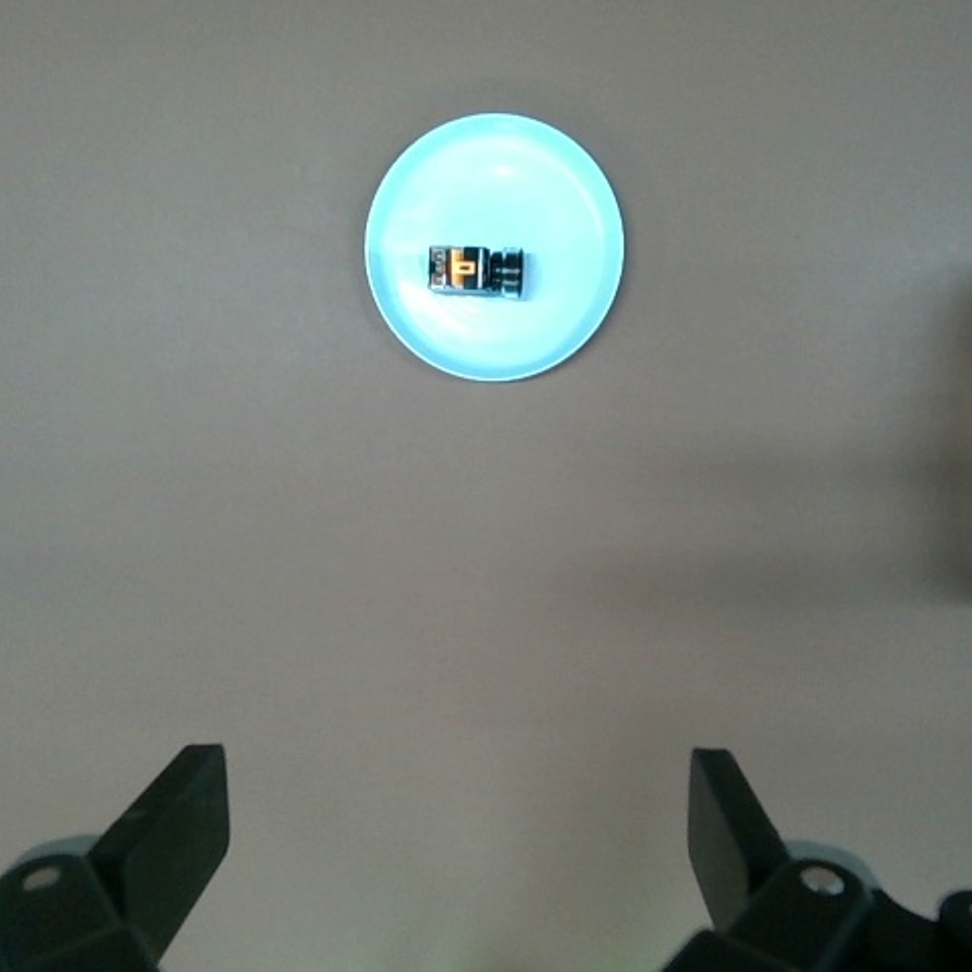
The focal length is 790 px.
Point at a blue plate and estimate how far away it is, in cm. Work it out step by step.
Pixel: (487, 181)
Opposite edges: (495, 114), (495, 379)
Apparent span = 379 − 114 = 265 px
True span ≈ 18.5 cm
Distance from the camera = focal length × true span ÷ apparent span = 790 × 18.5 ÷ 265 = 55.2 cm
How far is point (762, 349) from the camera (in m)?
0.580
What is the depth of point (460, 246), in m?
0.574
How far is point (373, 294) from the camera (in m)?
0.565
